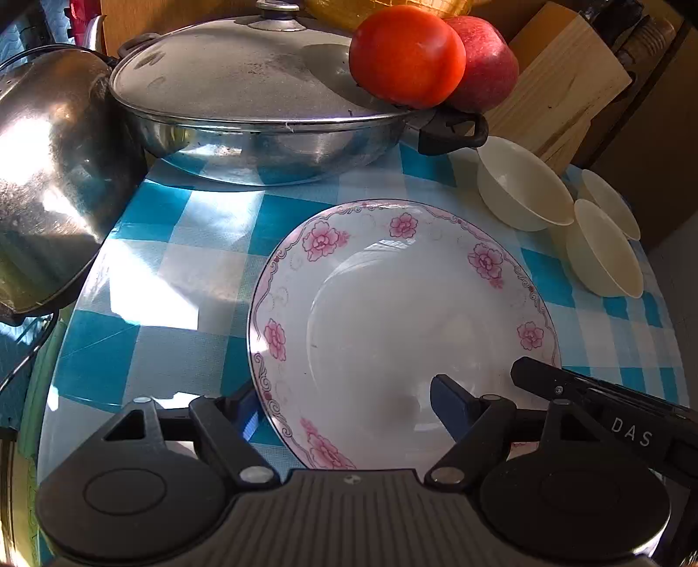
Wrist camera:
Are the camera and the tomato less than 200 mm apart? Answer yes or no.
yes
What's the camera's distance to the plate seen at (402, 332)? Roughly is fine.
It's about 181 mm away.
I'm wondering how far the spot at pixel (84, 310) is from the apple seen at (484, 66). Roughly is fine.
I'd say 312 mm.
quick q: the lidded pan seen at (258, 109) under 90 mm from the cam? Answer yes or no.
no
